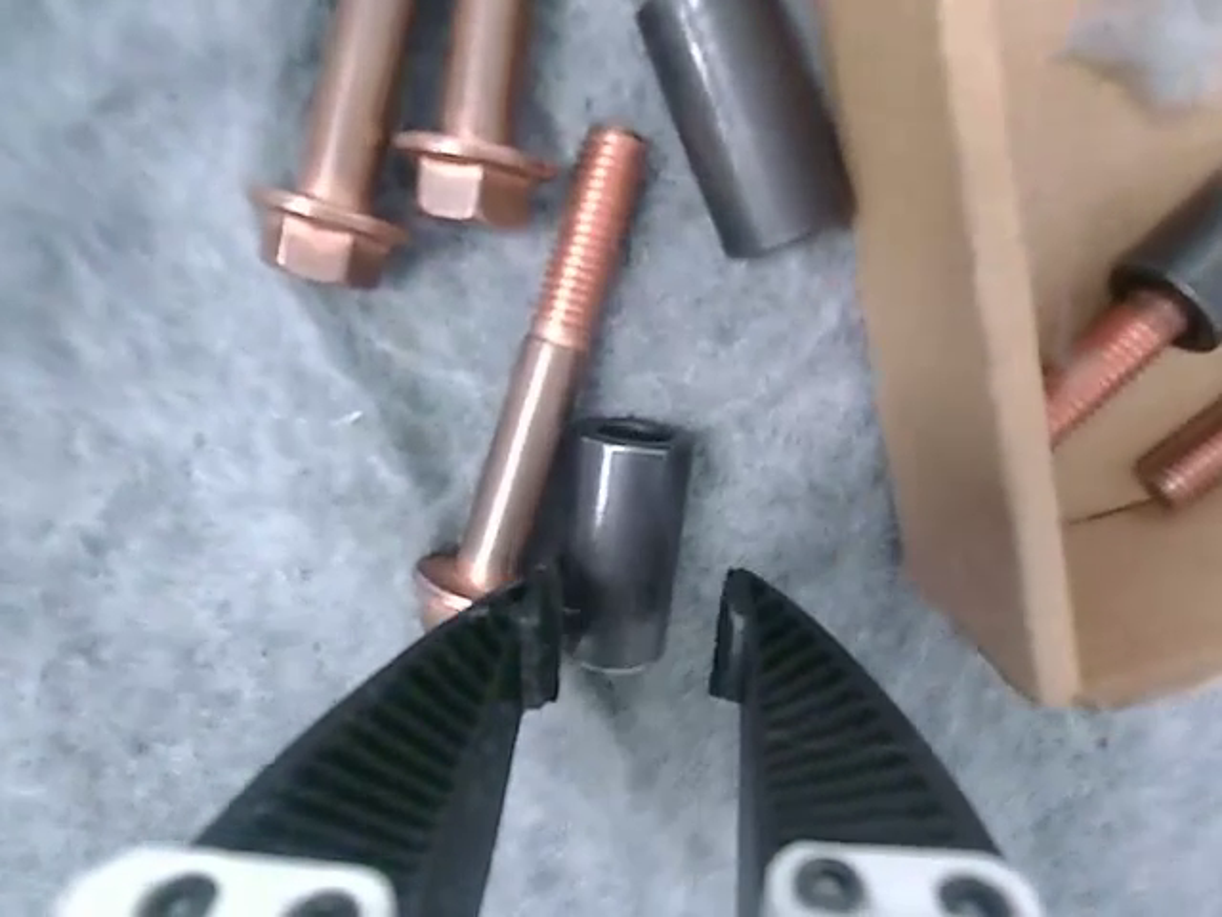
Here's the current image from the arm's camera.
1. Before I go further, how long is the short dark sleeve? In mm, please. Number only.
39
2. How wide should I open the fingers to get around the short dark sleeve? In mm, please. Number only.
17
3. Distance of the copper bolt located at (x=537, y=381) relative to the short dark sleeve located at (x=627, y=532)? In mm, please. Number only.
25
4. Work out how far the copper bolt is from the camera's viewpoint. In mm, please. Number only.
124
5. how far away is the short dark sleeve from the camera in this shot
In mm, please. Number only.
121
